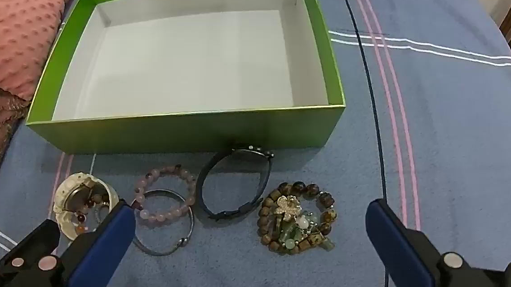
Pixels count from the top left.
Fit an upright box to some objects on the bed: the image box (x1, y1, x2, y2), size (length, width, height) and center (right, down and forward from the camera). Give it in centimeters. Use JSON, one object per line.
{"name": "brown beaded bracelet", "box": [258, 181, 338, 254], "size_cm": [6.2, 5.7, 1.6], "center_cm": [3.5, 6.1, 22.0]}

